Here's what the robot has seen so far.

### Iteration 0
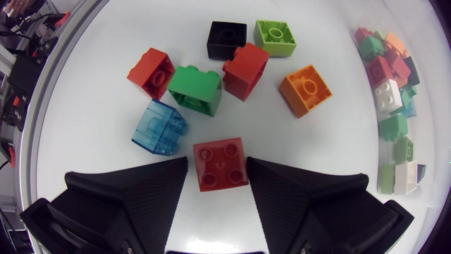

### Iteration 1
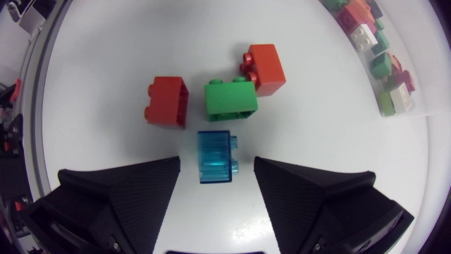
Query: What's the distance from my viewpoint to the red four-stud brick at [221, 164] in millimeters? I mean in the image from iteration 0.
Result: 99 mm
